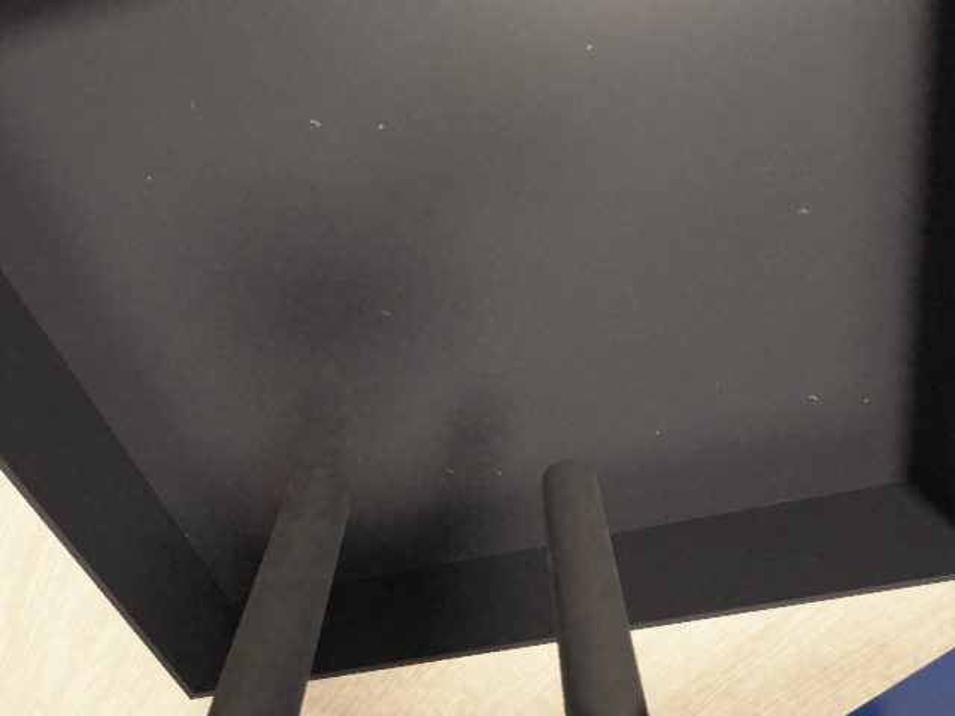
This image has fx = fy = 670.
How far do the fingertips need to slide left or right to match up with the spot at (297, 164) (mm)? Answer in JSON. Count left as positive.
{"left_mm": 49}
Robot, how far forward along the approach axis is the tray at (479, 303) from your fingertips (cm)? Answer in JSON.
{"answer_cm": 10.0}
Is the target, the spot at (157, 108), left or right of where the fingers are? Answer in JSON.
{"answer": "left"}
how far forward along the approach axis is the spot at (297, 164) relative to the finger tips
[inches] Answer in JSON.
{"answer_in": 4.0}
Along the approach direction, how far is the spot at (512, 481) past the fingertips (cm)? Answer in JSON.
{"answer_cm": 10.0}
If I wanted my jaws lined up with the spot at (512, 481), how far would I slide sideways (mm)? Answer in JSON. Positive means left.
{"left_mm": -20}
